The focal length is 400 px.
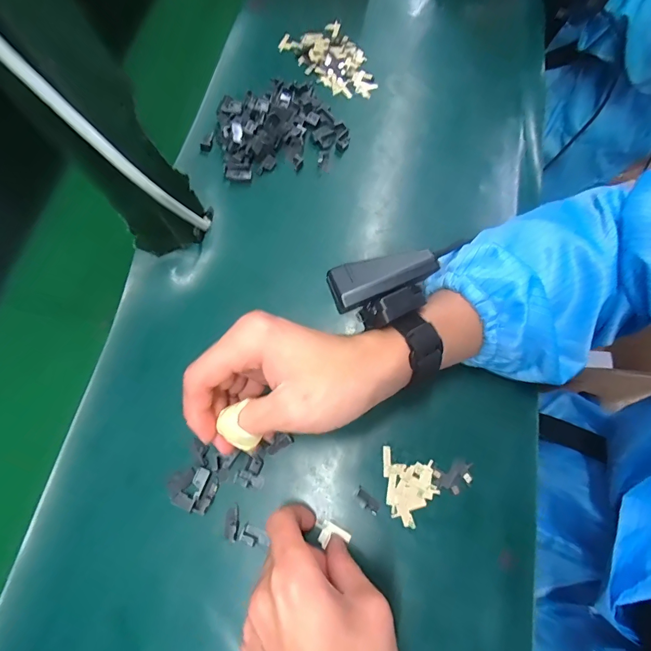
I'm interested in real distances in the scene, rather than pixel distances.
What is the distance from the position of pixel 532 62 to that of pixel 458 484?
0.48m

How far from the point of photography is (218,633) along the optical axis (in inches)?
10.69

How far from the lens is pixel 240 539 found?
0.925ft

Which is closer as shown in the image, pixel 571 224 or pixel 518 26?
pixel 571 224

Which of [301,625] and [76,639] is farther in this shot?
[76,639]

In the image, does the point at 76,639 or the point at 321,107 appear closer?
the point at 76,639

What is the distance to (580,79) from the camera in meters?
0.58

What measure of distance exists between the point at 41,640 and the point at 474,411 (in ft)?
1.11

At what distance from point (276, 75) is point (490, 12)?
0.912ft

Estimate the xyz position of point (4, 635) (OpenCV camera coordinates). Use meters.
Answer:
(-0.211, 0.204, 0.262)

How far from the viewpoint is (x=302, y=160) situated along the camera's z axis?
39.8 cm

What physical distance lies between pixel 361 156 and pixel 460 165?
9.9 cm

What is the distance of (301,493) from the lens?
0.30 metres

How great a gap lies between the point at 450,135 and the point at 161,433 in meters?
0.39

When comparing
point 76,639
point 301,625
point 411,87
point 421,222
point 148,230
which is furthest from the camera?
point 411,87

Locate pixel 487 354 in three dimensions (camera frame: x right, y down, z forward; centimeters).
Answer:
(11.5, 2.1, 28.3)

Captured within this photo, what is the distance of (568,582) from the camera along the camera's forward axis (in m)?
0.35

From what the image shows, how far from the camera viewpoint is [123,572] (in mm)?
280

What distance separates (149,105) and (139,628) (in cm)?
68.6

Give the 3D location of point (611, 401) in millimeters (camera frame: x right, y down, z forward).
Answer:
(726, 192, 1012)

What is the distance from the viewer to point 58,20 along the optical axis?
208 mm

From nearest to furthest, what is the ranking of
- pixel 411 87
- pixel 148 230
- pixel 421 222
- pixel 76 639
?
pixel 76 639, pixel 148 230, pixel 421 222, pixel 411 87

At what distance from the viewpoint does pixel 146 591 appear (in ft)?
0.91
